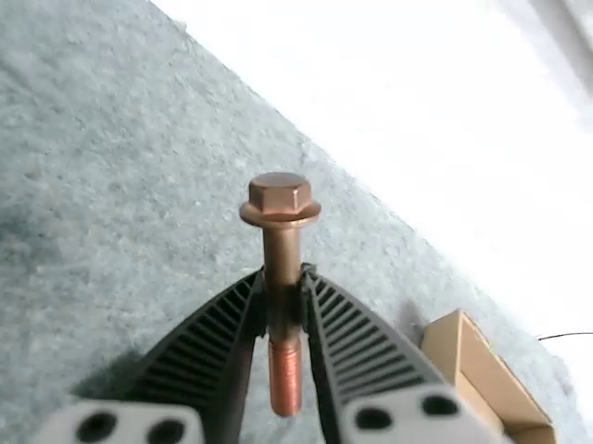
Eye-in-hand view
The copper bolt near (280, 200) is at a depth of ten centimetres.
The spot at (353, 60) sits thirty-seven centimetres from the camera.
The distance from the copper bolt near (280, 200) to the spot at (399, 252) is thirty-six centimetres.
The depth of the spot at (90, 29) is twenty-seven centimetres.
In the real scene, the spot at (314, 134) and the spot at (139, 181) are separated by twenty-three centimetres, point to point.
